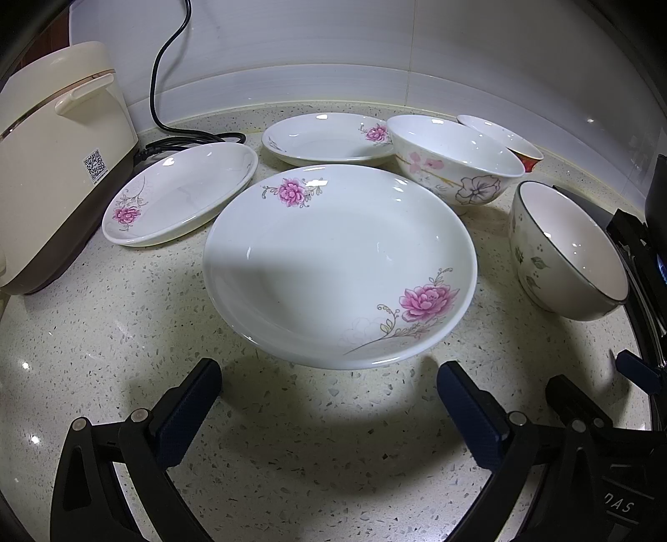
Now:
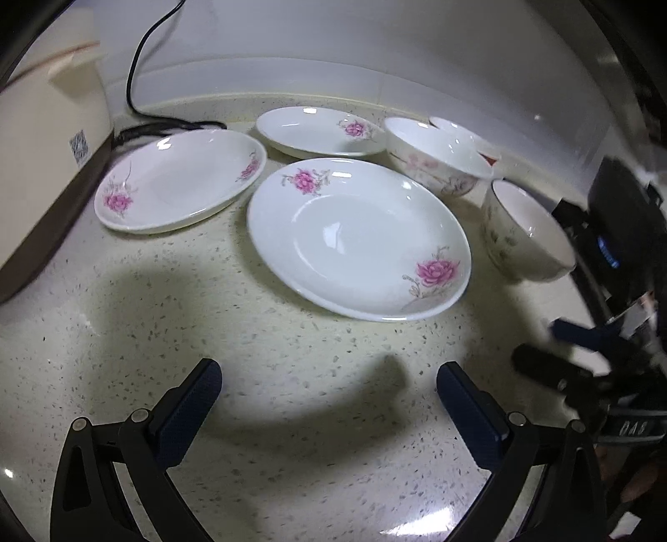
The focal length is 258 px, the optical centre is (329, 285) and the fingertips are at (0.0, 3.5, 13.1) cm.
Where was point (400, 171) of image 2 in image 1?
[405, 174]
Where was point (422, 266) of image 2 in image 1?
[411, 293]
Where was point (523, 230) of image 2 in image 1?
[554, 247]
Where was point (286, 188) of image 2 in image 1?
[266, 200]
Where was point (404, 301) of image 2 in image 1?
[367, 339]
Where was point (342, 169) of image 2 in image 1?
[323, 176]
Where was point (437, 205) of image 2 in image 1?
[444, 215]
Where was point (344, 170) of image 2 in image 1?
[323, 176]
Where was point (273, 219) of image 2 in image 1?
[242, 234]
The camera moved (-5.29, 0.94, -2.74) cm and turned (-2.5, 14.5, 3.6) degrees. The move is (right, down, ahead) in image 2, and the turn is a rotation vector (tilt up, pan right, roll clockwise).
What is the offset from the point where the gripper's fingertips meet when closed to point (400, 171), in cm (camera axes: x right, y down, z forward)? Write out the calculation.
Same point in image 1: (405, 174)
Lens distortion: large, but it has little effect on this depth
With the camera's turn undone = (405, 174) rotated by (2.5, -14.5, -3.6) degrees = (331, 162)
Shift in x = 331 - 400 = -69 px
Pixels from centre = 331 - 329 = 2 px
Depth = (focal length * move right - pixels from centre * move ahead) / shift = (258 * (-5.29) - 2 * (-2.74)) / (-69) = (-1364.82 - (-5.48)) / (-69) = -1359.34 / (-69) = 19.7 cm
Right of the camera: about 5.9 cm
Down from the camera: about -9.6 cm
From the fingertips = (right, down, depth) - fingertips = (5.9, -9.6, 19.7) - (0.0, 3.5, 13.1) = (5.9, -13.1, 6.6) cm
Between the fingers? no
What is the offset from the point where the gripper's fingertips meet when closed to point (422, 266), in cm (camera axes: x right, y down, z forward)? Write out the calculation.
Same point in image 1: (411, 293)
Lens distortion: small
With the camera's turn undone = (411, 293) rotated by (2.5, -14.5, -3.6) degrees = (343, 279)
Shift in x = 343 - 422 = -79 px
Pixels from centre = 343 - 329 = 14 px
Depth = (focal length * move right - pixels from centre * move ahead) / shift = (258 * (-5.29) - 14 * (-2.74)) / (-79) = (-1364.82 - (-38.36)) / (-79) = -1326.46 / (-79) = 16.8 cm
Right of the camera: about 6.3 cm
Down from the camera: about -1.3 cm
From the fingertips = (right, down, depth) - fingertips = (6.3, -1.3, 16.8) - (0.0, 3.5, 13.1) = (6.3, -4.8, 3.7) cm
Between the fingers? no
